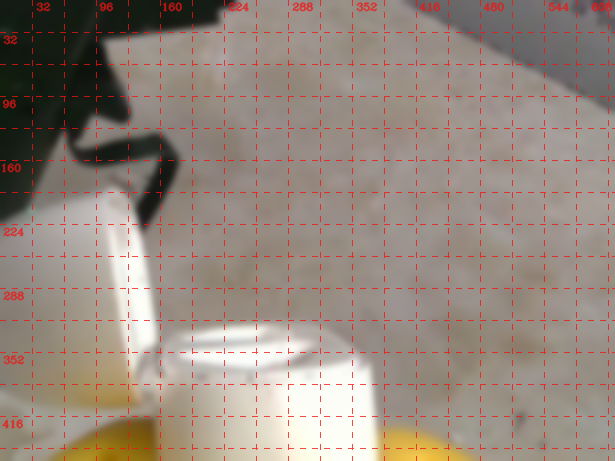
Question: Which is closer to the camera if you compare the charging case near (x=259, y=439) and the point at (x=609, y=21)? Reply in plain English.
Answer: The charging case near (x=259, y=439) is closer.

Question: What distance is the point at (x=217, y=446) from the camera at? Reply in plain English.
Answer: That's 77 millimetres.

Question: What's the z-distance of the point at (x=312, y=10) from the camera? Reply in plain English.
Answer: 786 millimetres.

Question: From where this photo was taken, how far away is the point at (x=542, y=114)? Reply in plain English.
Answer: Roughly 735 millimetres from the viewpoint.

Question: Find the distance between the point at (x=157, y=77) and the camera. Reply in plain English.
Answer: 634 millimetres or so.

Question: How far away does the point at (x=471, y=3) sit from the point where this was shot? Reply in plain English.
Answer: Approximately 896 millimetres.

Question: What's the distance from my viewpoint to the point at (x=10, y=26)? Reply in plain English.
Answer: The point at (x=10, y=26) sits about 195 millimetres away.

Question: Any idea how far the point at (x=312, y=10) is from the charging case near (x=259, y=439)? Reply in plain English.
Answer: ~740 millimetres

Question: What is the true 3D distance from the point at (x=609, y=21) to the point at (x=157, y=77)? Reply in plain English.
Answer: 431 millimetres or so.

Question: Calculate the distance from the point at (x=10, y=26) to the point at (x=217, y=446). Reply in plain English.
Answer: 146 millimetres

